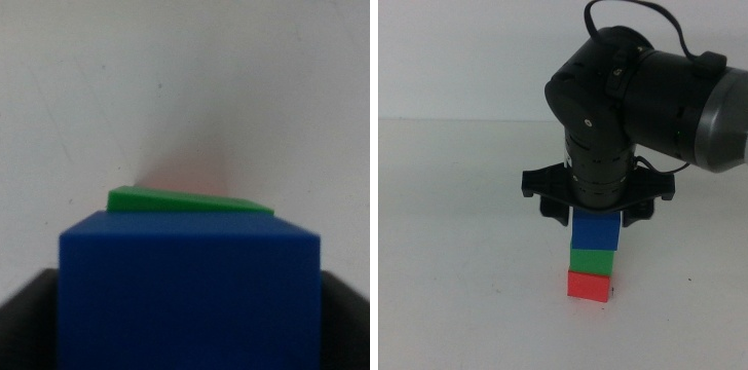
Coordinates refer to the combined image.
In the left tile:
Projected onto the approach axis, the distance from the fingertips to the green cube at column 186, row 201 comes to 3.9 in.
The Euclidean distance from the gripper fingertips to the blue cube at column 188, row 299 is 0.6 in.
